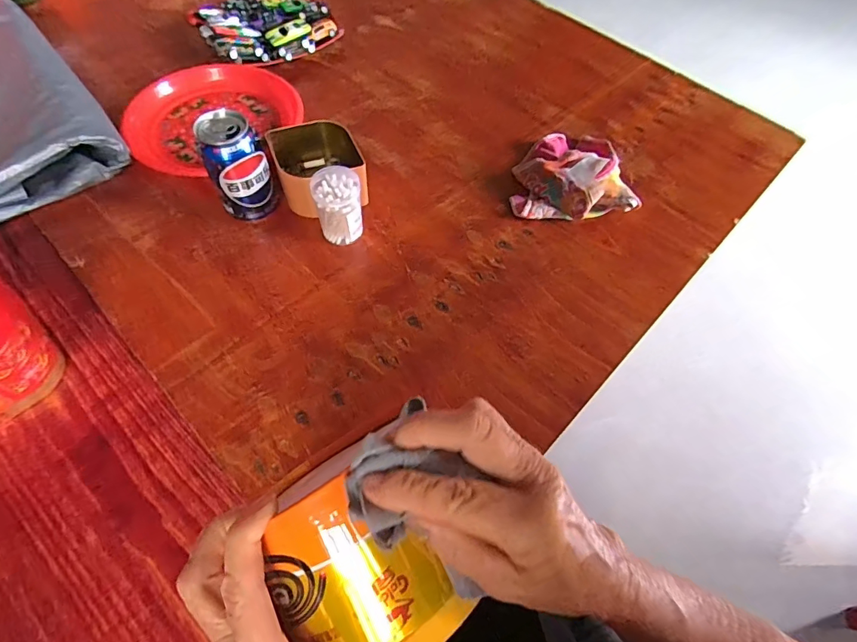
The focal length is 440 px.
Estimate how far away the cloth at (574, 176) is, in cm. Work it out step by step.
Endpoints: (508, 199), (641, 201)
Real span ≈ 17.6 cm
Apparent span = sqrt((641 - 508)^2 + (201 - 199)^2) = 133 px
Depth = focal length * real span / apparent span = 440 * 17.6 / 133 = 58.2 cm
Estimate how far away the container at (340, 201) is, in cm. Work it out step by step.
Endpoints: (333, 165), (341, 246)
Real span ≈ 9.3 cm
Apparent span = sqrt((341 - 333)^2 + (246 - 165)^2) = 81 px
Depth = focal length * real span / apparent span = 440 * 9.3 / 81 = 50.5 cm
